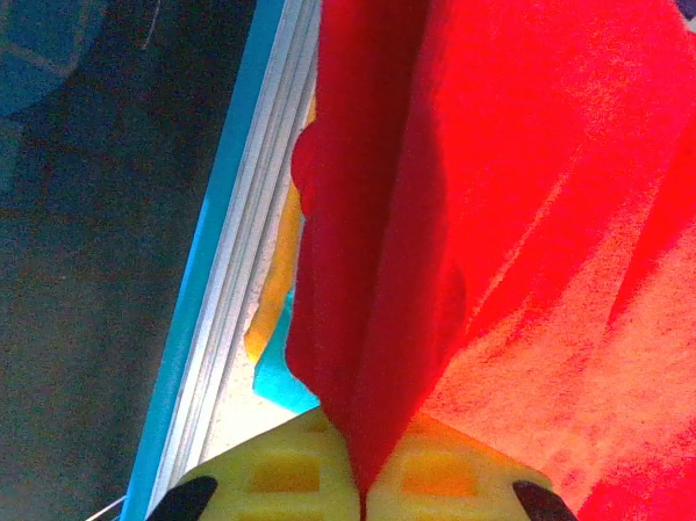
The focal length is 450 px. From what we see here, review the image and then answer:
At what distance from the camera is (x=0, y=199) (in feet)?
0.72

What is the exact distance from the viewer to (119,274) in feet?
0.99

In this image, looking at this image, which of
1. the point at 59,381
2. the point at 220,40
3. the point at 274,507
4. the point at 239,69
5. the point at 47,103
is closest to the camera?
the point at 274,507

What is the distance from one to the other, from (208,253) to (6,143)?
172 millimetres

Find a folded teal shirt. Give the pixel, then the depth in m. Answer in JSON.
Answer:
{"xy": [280, 382], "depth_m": 0.228}

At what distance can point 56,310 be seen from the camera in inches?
10.46

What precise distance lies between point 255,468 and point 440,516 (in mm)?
28

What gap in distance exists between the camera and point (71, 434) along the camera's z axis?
1.003 ft

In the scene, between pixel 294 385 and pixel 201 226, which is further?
pixel 201 226

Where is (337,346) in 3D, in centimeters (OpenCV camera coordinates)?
(-0.2, 1.5, 8.0)

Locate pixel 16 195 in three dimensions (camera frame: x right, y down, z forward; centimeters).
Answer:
(-16.4, -3.2, 22.5)

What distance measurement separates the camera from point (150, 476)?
0.38m

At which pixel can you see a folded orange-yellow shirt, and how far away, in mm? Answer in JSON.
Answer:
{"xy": [282, 255], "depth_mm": 248}

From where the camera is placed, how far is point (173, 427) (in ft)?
1.24

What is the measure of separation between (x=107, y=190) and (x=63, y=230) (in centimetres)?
3.5

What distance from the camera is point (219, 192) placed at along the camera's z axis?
362mm

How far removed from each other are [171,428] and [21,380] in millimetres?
145

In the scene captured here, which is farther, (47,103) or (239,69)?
(239,69)

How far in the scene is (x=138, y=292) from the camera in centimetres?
32.6
